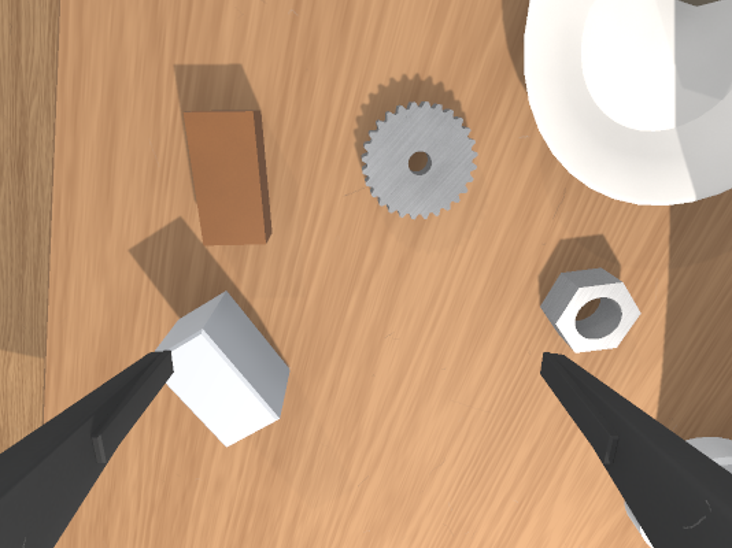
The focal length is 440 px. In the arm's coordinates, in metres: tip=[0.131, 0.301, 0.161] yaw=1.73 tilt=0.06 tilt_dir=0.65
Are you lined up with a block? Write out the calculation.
Block: at (229, 176)
Going straight down, the gripper lands at: (353, 242)
Offset right in the picture ≈ -0.056 m
Offset up in the picture ≈ 0.036 m
Picture right, in the arm's axes = (cos(yaw), sin(yaw)) = (cos(1.73), sin(1.73)) = (-0.159, 0.987)
Picture up, in the arm's axes = (-sin(yaw), cos(yaw)) = (-0.987, -0.159)
Move = offset right * picture right + offset up * picture up = -0.056 * (-0.159, 0.987) + 0.036 * (-0.987, -0.159) = (-0.027, -0.061) m
New position = tip + move = (0.131, 0.301) + (-0.027, -0.061) = (0.104, 0.240) m
Length of the move = sqrt((-0.027)^2 + (-0.061)^2) = 0.067 m
Lined up (within 0.02 m)? 0.067 >= 0.02, so no
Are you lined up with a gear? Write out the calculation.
Gear: at (439, 166)
Going straight down, the gripper lands at: (353, 242)
Offset right in the picture ≈ 0.040 m
Offset up in the picture ≈ 0.041 m
Picture right, in the arm's axes = (cos(yaw), sin(yaw)) = (cos(1.73), sin(1.73)) = (-0.159, 0.987)
Picture up, in the arm's axes = (-sin(yaw), cos(yaw)) = (-0.987, -0.159)
Move = offset right * picture right + offset up * picture up = 0.040 * (-0.159, 0.987) + 0.041 * (-0.987, -0.159) = (-0.047, 0.033) m
New position = tip + move = (0.131, 0.301) + (-0.047, 0.033) = (0.084, 0.334) m
Length of the move = sqrt((-0.047)^2 + 0.033^2) = 0.057 m
Lined up (within 0.02 m)? 0.057 >= 0.02, so no
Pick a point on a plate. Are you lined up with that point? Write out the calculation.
Plate: at (664, 69)
Going straight down, the gripper lands at: (353, 242)
Offset right in the picture ≈ 0.141 m
Offset up in the picture ≈ 0.086 m
Picture right, in the arm's axes = (cos(yaw), sin(yaw)) = (cos(1.73), sin(1.73)) = (-0.159, 0.987)
Picture up, in the arm's axes = (-sin(yaw), cos(yaw)) = (-0.987, -0.159)
Move = offset right * picture right + offset up * picture up = 0.141 * (-0.159, 0.987) + 0.086 * (-0.987, -0.159) = (-0.107, 0.125) m
New position = tip + move = (0.131, 0.301) + (-0.107, 0.125) = (0.024, 0.426) m
Length of the move = sqrt((-0.107)^2 + 0.125^2) = 0.165 m
Lined up (within 0.02 m)? 0.165 >= 0.02, so no
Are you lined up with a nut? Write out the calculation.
Nut: at (602, 321)
Going straight down, the gripper lands at: (353, 242)
Offset right in the picture ≈ 0.137 m
Offset up in the picture ≈ -0.041 m
Picture right, in the arm's axes = (cos(yaw), sin(yaw)) = (cos(1.73), sin(1.73)) = (-0.159, 0.987)
Picture up, in the arm's axes = (-sin(yaw), cos(yaw)) = (-0.987, -0.159)
Move = offset right * picture right + offset up * picture up = 0.137 * (-0.159, 0.987) + (-0.041) * (-0.987, -0.159) = (0.019, 0.142) m
New position = tip + move = (0.131, 0.301) + (0.019, 0.142) = (0.150, 0.443) m
Length of the move = sqrt(0.019^2 + 0.142^2) = 0.143 m
Lined up (within 0.02 m)? 0.143 >= 0.02, so no
